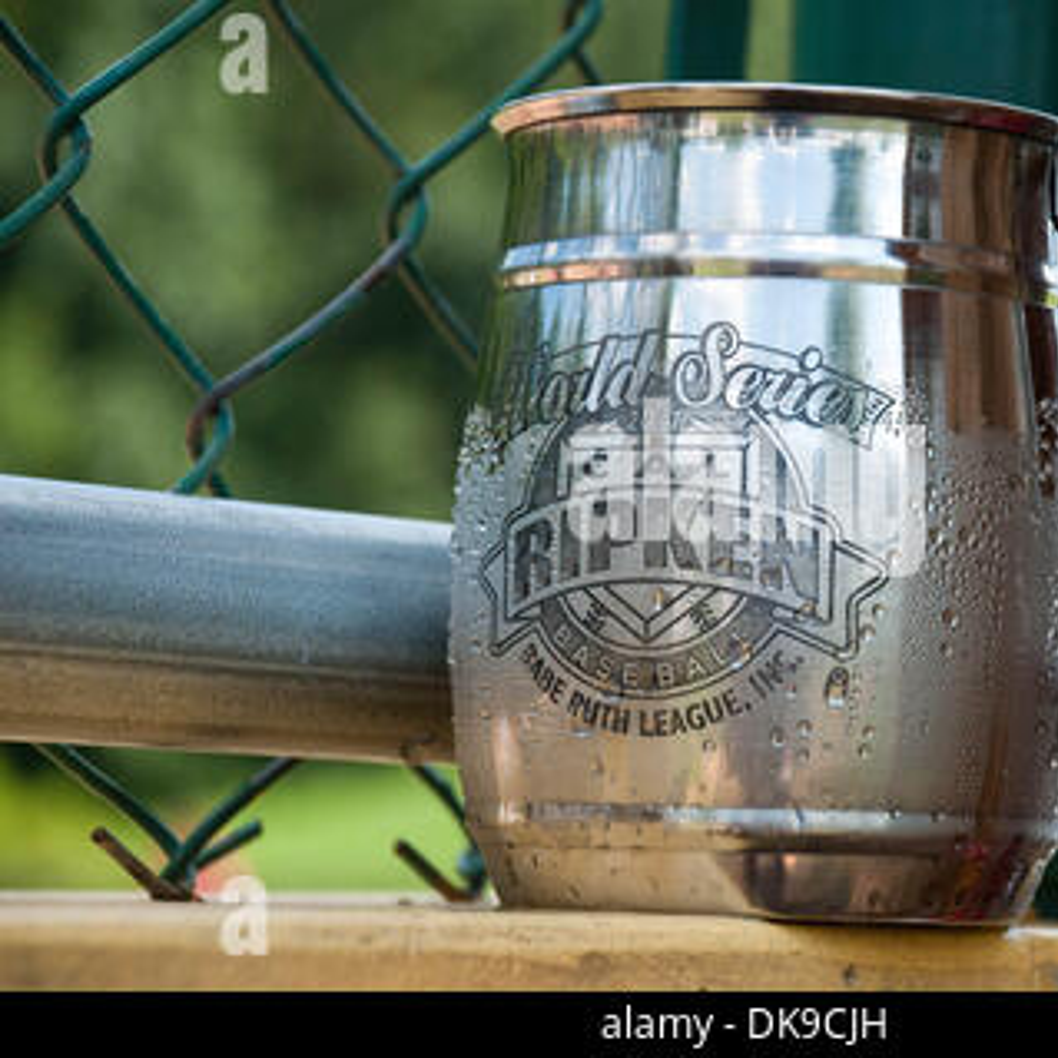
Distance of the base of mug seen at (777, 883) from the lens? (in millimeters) 544 mm.
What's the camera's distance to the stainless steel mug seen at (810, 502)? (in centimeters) 54.2 cm.
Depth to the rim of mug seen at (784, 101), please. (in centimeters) 54.9 cm.
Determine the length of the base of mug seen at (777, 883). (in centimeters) 7.9 cm.
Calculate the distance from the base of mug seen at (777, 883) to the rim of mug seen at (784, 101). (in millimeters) 113 mm.
